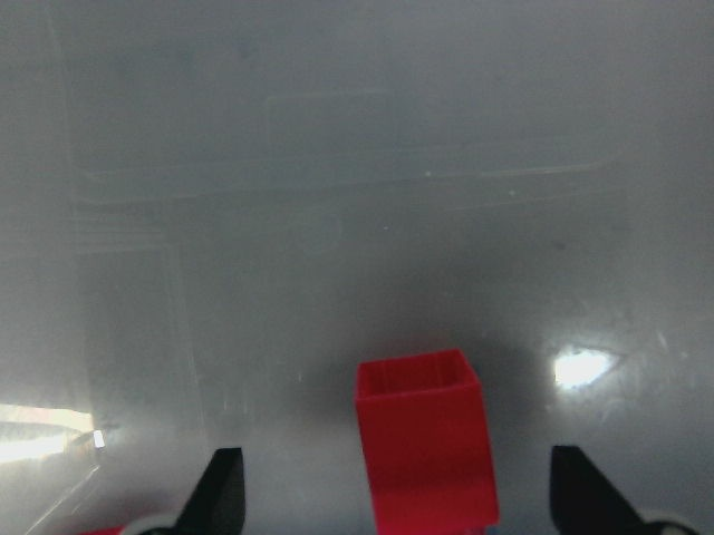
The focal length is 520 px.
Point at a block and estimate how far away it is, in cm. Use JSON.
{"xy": [423, 446], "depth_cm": 12.4}
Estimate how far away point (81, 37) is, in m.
0.152
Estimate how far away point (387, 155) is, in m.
0.155
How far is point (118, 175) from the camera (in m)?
0.156
